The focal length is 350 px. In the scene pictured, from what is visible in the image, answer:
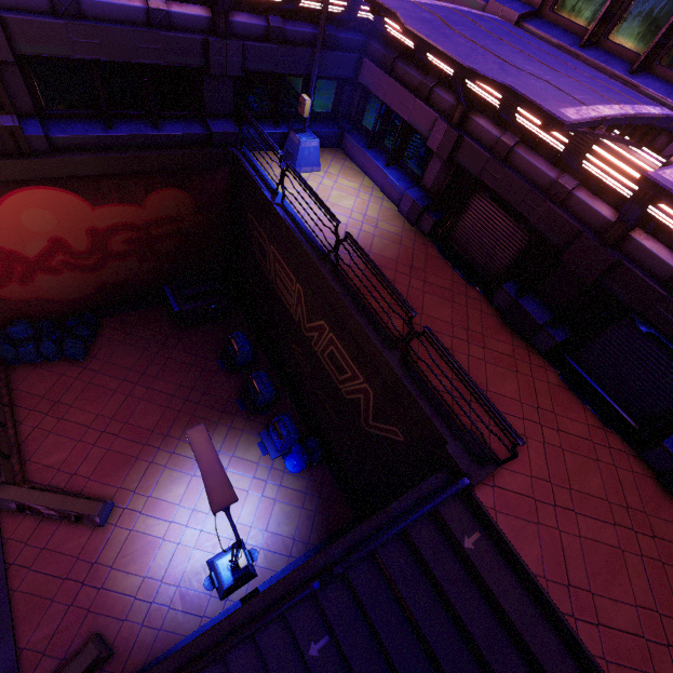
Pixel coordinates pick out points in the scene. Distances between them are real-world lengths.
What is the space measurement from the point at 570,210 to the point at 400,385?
5.68 m

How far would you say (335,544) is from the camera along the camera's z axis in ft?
22.3

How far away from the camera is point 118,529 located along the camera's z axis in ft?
31.2

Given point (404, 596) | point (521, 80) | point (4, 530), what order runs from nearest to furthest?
point (521, 80), point (404, 596), point (4, 530)

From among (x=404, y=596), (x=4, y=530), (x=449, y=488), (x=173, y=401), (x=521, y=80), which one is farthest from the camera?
(x=173, y=401)

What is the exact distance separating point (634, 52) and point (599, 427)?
7.88m

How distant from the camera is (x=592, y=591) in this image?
6095 mm

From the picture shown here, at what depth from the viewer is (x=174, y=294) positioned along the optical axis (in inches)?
512

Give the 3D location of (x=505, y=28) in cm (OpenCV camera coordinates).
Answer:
(305, -557, 620)

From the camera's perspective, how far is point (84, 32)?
7605 mm

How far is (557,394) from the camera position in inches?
341

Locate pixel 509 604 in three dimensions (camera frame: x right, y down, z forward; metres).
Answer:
(3.00, 4.64, 6.00)

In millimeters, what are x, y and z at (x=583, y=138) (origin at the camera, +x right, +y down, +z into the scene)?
(4748, -3797, 6589)

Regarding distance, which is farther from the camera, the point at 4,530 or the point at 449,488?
the point at 4,530

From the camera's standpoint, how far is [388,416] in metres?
8.33

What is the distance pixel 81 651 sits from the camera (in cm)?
745

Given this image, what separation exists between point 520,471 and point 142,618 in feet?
31.7

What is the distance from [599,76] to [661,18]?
2179 mm

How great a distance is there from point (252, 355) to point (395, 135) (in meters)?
9.36

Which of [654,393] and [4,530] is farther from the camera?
[4,530]

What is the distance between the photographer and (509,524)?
6.43 meters

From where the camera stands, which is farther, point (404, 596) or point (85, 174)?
point (85, 174)

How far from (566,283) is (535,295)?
84cm
